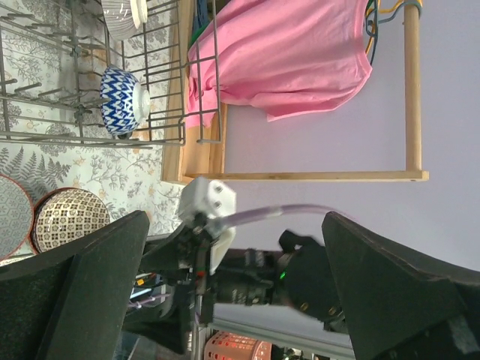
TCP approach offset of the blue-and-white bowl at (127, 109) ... 31.8 centimeters
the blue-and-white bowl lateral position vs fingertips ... left: 18.1 centimeters
